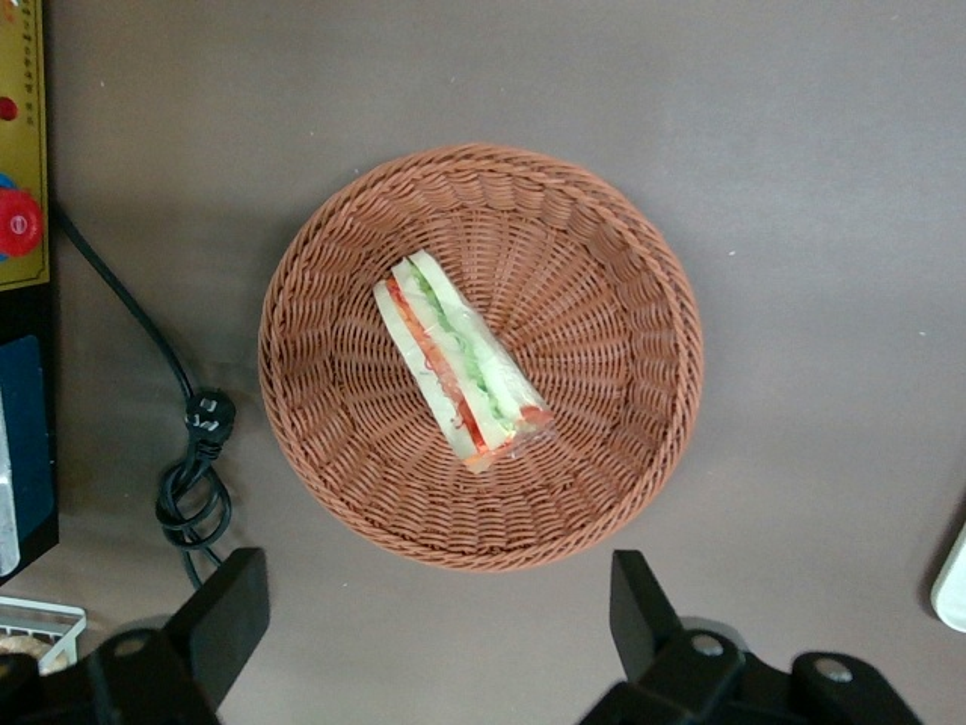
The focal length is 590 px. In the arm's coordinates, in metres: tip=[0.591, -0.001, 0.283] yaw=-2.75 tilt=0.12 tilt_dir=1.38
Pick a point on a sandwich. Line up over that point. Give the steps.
Sandwich: pixel (455, 360)
Where the gripper would land: (484, 381)
Gap right in the picture ~ -0.018 m
Gap up in the picture ~ 0.009 m
Picture right, in the arm's axes = (cos(yaw), sin(yaw)) = (cos(-2.75), sin(-2.75)) = (-0.924, -0.382)
Picture up, in the arm's axes = (-sin(yaw), cos(yaw)) = (0.382, -0.924)
Move = gap right * picture right + gap up * picture up = -0.018 * (-0.924, -0.382) + 0.009 * (0.382, -0.924) = (0.020, -0.001) m
Target = tip + move = (0.591, -0.001) + (0.020, -0.001) = (0.611, -0.002) m
Distance to move = sqrt(0.020**2 + (-0.001)**2) = 0.02002 m
Lined up to begin with (within 0.02 m)? 0.02002 >= 0.02, so no
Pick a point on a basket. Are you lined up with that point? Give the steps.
Basket: pixel (634, 287)
Where the gripper would land: (484, 381)
Gap right in the picture ~ 0.096 m
Gap up in the picture ~ 0.043 m
Picture right, in the arm's axes = (cos(yaw), sin(yaw)) = (cos(-2.75), sin(-2.75)) = (-0.924, -0.382)
Picture up, in the arm's axes = (-sin(yaw), cos(yaw)) = (0.382, -0.924)
Move = gap right * picture right + gap up * picture up = 0.096 * (-0.924, -0.382) + 0.043 * (0.382, -0.924) = (-0.072, -0.076) m
Target = tip + move = (0.591, -0.001) + (-0.072, -0.076) = (0.519, -0.077) m
Distance to move = sqrt((-0.072)**2 + (-0.076)**2) = 0.105 m
Lined up (within 0.02 m)? 0.105 >= 0.02, so no
